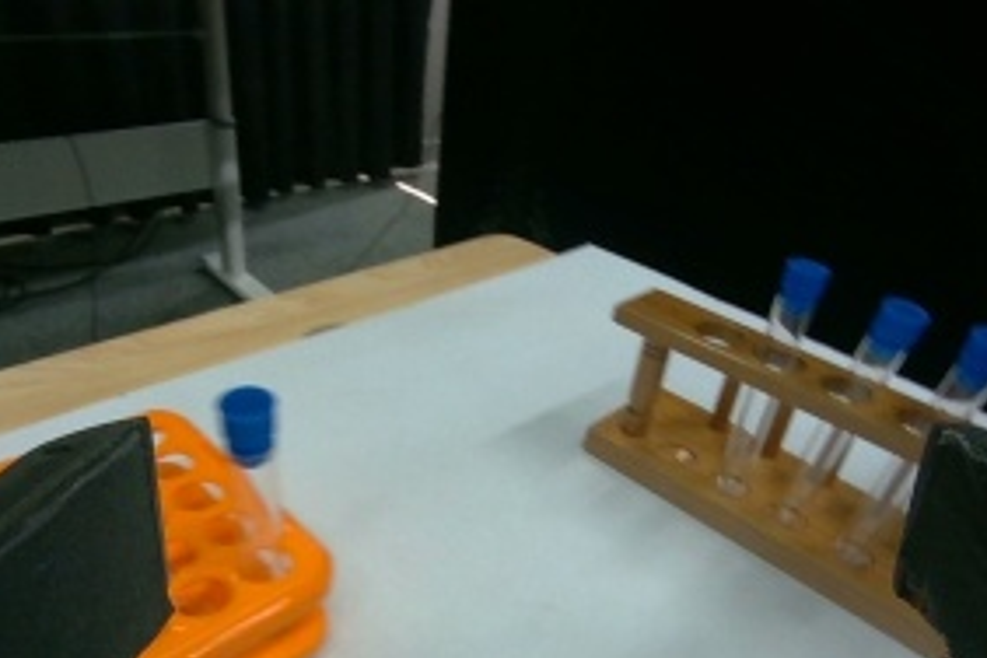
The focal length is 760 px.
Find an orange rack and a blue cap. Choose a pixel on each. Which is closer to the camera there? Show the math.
Orange rack: at (239, 638), depth: about 23.7 cm
Blue cap: at (243, 400), depth: about 21.4 cm
Compare the depths: 21.4 < 23.7
Closer: blue cap
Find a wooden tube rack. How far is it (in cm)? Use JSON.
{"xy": [663, 439], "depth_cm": 39.3}
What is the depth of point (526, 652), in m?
0.293
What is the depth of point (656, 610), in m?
0.315
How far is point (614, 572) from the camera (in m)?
0.332
